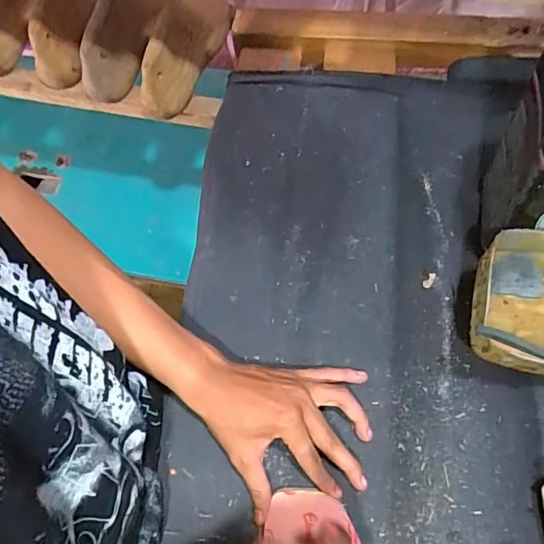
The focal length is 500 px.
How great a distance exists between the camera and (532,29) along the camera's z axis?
638 mm

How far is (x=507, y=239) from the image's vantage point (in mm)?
459

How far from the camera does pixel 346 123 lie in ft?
1.961

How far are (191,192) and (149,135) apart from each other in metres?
0.131

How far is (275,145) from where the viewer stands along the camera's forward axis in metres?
0.600

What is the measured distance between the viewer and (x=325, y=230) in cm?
54.7

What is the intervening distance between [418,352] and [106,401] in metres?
0.313

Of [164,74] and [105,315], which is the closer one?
[105,315]

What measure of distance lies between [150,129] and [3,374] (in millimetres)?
727

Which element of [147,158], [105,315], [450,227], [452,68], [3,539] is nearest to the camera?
[3,539]

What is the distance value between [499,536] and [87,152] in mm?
895

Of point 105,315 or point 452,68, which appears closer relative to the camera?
point 105,315

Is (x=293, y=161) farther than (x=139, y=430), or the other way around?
(x=293, y=161)

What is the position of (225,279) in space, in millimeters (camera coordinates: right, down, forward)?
(-48, 10, 530)

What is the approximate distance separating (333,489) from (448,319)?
22.2 centimetres

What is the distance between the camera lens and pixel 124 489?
31.8cm

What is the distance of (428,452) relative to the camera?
1.529 feet

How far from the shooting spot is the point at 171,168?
92.8 centimetres

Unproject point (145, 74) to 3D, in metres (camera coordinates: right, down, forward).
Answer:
(-0.149, -0.232, 0.625)

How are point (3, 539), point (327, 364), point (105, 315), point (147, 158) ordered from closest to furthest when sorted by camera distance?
1. point (3, 539)
2. point (105, 315)
3. point (327, 364)
4. point (147, 158)

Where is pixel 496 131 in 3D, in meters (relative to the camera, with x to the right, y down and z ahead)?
(0.267, -0.165, 0.597)

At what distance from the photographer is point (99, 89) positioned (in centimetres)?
65.3

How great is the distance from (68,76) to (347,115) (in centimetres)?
36.1
